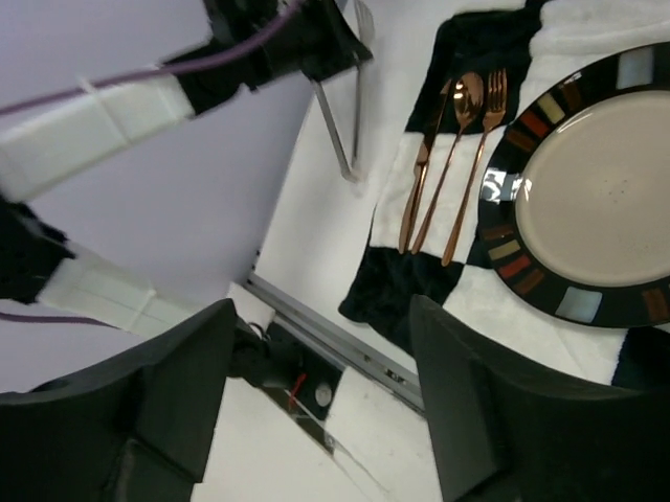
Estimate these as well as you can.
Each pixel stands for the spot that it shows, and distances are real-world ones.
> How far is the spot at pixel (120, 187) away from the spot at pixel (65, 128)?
About 0.347 metres, straight-line.
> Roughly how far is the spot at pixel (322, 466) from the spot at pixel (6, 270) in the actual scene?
~0.398 metres
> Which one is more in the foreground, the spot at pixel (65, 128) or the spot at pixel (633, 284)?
Going with the spot at pixel (633, 284).
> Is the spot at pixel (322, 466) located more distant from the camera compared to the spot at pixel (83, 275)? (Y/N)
Y
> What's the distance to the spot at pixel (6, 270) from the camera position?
I'd say 0.340 metres.
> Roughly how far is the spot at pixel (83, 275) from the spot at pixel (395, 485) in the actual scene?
My estimate is 0.374 metres.
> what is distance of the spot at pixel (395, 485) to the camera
It's roughly 0.422 metres from the lens.
